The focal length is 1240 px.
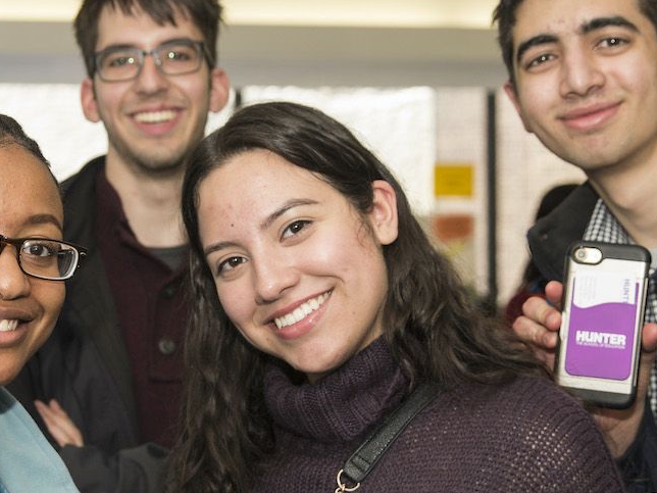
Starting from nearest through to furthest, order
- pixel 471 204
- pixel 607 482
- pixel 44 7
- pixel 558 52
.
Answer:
pixel 607 482, pixel 558 52, pixel 44 7, pixel 471 204

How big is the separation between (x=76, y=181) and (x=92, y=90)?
0.65ft

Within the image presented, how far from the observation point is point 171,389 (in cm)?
245

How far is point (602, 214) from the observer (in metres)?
2.26

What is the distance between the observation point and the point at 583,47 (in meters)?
2.08

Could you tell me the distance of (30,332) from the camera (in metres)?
1.46

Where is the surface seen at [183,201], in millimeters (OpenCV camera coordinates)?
(-216, -67, 1831)

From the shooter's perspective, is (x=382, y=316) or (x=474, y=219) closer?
(x=382, y=316)

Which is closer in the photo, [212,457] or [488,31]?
[212,457]

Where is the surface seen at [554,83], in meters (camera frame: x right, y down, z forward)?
(0.37, -0.27, 2.09)

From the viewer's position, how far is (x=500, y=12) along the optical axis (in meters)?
2.21

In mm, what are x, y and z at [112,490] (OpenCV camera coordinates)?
(-362, 410, 2050)

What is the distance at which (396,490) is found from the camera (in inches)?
62.0

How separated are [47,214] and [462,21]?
6.85 m

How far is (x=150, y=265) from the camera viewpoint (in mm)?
2536

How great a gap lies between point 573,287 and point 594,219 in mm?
327

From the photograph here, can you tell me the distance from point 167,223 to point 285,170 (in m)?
0.94

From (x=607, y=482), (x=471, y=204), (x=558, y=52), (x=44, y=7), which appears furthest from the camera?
(x=471, y=204)

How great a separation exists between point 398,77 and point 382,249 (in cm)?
655

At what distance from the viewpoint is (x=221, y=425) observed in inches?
70.7

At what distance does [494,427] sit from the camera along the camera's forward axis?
156 centimetres

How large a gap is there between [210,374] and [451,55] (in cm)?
613

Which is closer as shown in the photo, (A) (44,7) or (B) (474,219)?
(A) (44,7)
